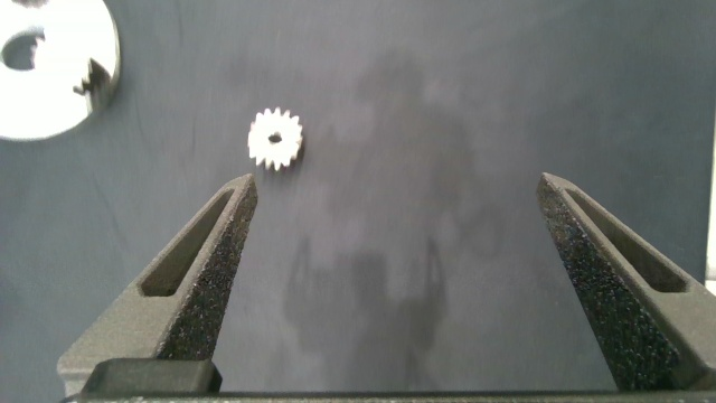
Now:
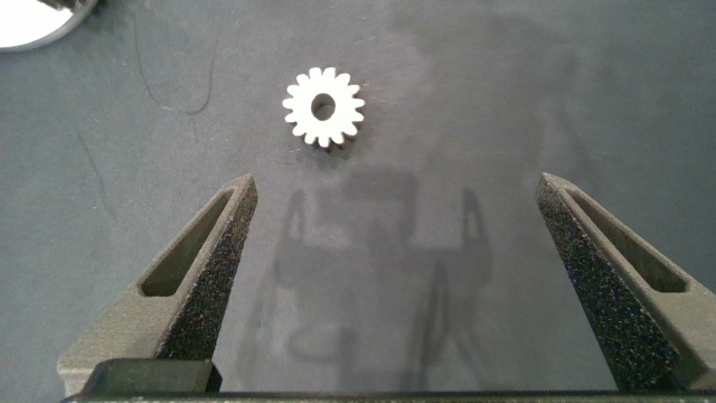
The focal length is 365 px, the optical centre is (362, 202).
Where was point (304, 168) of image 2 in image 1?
[265, 188]
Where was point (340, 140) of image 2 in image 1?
[288, 163]
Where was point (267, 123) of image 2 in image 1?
[237, 161]
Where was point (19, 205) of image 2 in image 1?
[50, 245]
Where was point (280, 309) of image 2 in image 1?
[258, 295]
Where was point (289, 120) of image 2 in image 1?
[251, 156]
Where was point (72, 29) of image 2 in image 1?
[92, 116]
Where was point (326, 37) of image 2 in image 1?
[270, 101]
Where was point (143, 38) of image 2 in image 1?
[143, 116]
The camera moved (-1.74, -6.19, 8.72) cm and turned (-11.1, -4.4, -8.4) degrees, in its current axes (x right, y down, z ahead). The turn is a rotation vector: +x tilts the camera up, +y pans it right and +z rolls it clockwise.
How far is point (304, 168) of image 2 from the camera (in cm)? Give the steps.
In image 1: (265, 188)
Lens distortion: small
With the camera's turn undone = (265, 188) rotated by (11.1, 4.4, 8.4) degrees = (300, 104)
Disparity in y = 104 - 168 = -64 px
Pixels from centre = 104 - 202 = -98 px
Depth = (focal length · move down - pixels from centre · move ahead) / disparity = (365 · (-6.19) - (-98) · 8.72) / (-64) = (-2259.35 - (-854.56)) / (-64) = -1404.79 / (-64) = 21.9 cm
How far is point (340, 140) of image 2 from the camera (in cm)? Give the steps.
In image 1: (288, 163)
Lens distortion: small
With the camera's turn undone = (288, 163) rotated by (11.1, 4.4, 8.4) degrees = (326, 81)
Disparity in y = 81 - 140 = -59 px
Pixels from centre = 81 - 202 = -121 px
Depth = (focal length · move down - pixels from centre · move ahead) / disparity = (365 · (-6.19) - (-121) · 8.72) / (-59) = (-2259.35 - (-1055.12)) / (-59) = -1204.23 / (-59) = 20.4 cm
